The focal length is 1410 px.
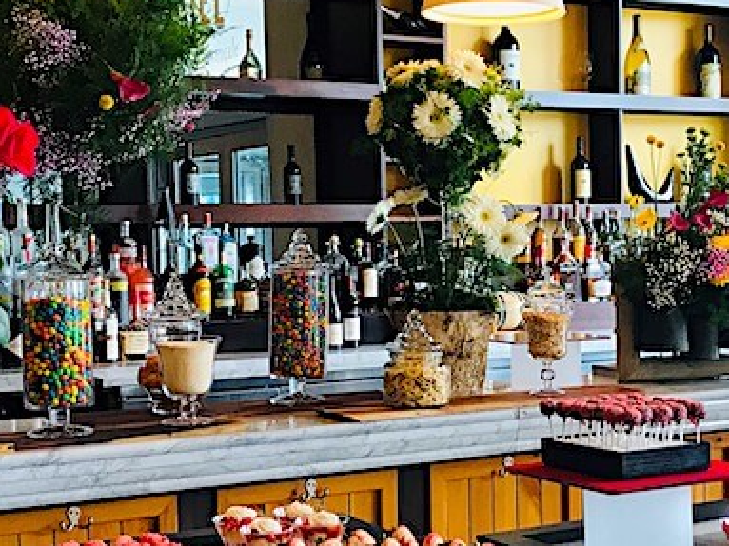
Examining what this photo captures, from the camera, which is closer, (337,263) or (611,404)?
(611,404)

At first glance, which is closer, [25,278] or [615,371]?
[25,278]

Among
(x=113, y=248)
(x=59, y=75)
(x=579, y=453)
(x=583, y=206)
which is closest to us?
(x=579, y=453)

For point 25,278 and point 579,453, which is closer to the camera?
point 579,453

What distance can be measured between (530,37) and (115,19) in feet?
10.4

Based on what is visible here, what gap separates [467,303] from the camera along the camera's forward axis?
3785 millimetres

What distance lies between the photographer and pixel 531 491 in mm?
3712

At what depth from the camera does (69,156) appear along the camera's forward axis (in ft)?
14.1

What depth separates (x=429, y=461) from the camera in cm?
351

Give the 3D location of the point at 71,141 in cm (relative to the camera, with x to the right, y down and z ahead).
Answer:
(-89, -40, 428)

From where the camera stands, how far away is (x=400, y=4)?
6572 mm

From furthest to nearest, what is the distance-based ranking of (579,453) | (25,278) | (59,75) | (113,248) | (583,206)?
(583,206) → (113,248) → (59,75) → (25,278) → (579,453)

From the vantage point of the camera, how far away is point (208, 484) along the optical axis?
320 cm

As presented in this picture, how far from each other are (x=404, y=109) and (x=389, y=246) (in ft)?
8.94

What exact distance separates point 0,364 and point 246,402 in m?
1.37

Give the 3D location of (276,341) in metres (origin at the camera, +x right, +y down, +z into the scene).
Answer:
(-0.23, 0.18, 3.66)

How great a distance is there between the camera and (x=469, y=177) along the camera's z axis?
3801 millimetres

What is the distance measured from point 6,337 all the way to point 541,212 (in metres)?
5.06

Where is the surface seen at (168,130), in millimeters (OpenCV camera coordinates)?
(-621, -451, 4474)

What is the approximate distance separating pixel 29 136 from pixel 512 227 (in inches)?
83.4

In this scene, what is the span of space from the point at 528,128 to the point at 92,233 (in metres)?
2.49

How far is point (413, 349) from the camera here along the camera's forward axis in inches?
144

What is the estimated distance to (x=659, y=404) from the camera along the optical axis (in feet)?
8.33
